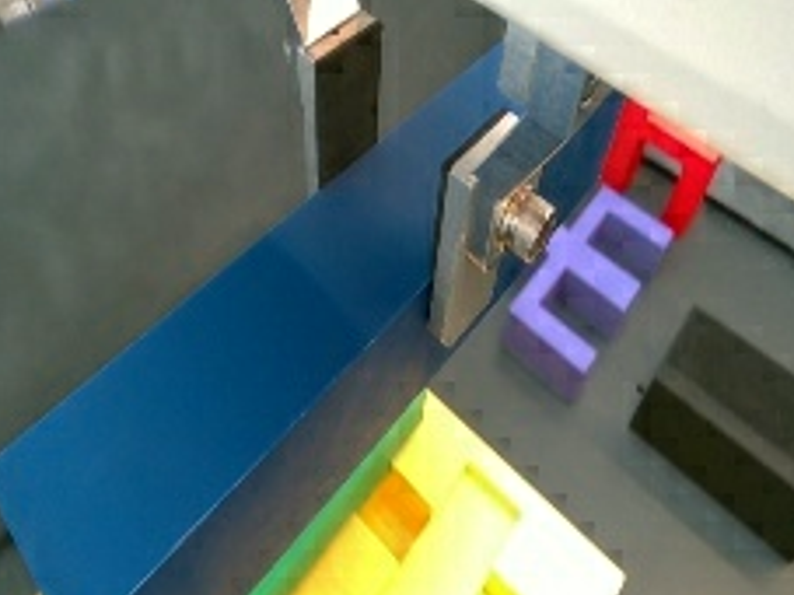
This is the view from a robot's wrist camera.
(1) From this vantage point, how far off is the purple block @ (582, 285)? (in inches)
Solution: 17.4
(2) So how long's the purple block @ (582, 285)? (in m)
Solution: 0.155
